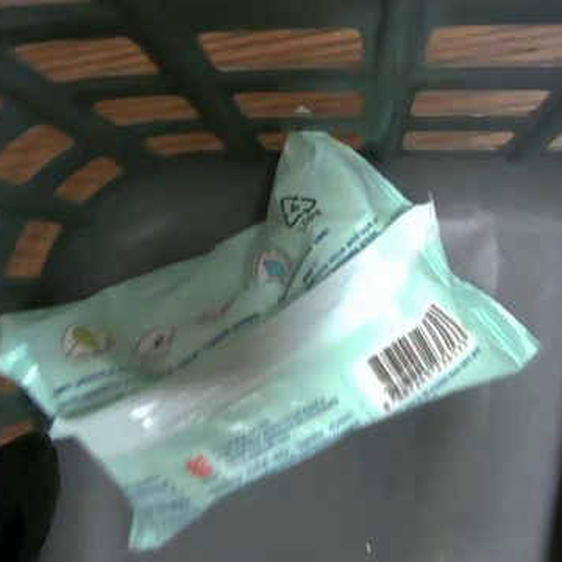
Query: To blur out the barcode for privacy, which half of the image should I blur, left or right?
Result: Right
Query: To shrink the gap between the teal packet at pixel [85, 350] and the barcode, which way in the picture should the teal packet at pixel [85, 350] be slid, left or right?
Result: Right
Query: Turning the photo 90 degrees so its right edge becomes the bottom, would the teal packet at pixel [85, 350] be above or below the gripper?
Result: Above
